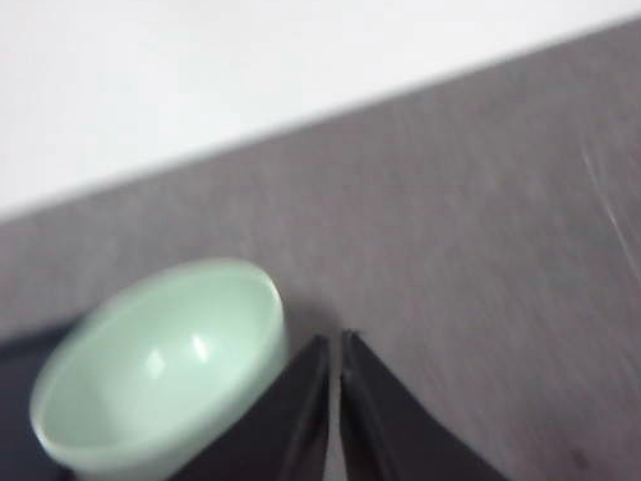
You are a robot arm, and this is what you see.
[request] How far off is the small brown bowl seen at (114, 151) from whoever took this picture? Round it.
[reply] Small brown bowl not visible
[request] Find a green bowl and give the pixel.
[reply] (157, 370)
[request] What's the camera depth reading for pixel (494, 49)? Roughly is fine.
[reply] 682 millimetres
